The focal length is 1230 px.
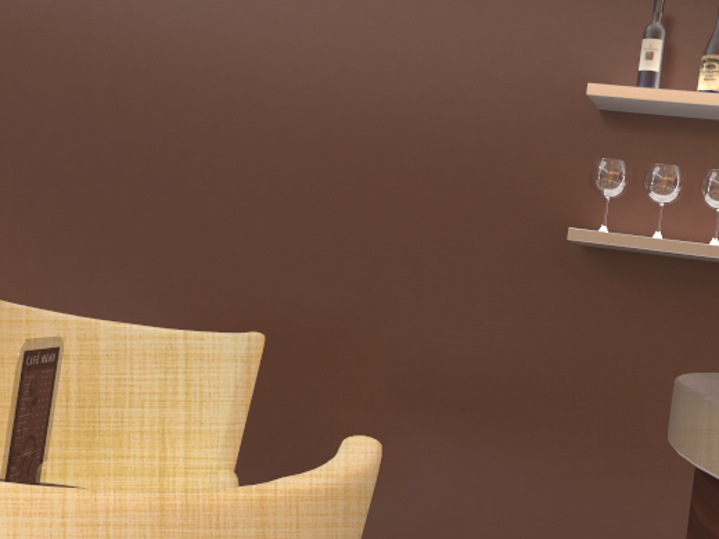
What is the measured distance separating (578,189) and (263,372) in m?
1.15

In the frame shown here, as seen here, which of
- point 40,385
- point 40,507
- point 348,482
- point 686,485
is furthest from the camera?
point 686,485

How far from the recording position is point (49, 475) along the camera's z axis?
3.18m

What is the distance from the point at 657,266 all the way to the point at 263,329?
1.25 m

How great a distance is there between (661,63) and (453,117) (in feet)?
2.22

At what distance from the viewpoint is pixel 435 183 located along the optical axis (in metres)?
3.87

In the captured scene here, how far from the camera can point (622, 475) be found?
3.67 m

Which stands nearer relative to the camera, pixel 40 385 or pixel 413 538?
pixel 40 385

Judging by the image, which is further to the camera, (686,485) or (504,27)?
(504,27)

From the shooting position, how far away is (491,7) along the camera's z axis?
3.84 meters

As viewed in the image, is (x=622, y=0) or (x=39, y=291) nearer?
(x=622, y=0)

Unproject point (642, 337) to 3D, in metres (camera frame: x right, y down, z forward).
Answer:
(0.85, 0.20, 3.67)

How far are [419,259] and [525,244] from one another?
340 millimetres

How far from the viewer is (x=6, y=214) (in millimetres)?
4043

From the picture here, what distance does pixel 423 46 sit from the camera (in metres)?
3.89

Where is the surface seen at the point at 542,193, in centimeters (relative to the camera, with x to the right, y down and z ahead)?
(57, -24, 378)

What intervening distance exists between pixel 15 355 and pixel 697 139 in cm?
203

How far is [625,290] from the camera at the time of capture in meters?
3.69

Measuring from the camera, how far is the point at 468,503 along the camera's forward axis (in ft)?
12.5

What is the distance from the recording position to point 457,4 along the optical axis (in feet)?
12.7

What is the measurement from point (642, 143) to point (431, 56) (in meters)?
0.72

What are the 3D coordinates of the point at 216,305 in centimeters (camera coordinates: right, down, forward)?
(-46, 12, 398)

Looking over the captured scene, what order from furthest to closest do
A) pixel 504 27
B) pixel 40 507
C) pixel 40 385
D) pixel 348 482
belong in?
1. pixel 504 27
2. pixel 40 385
3. pixel 348 482
4. pixel 40 507
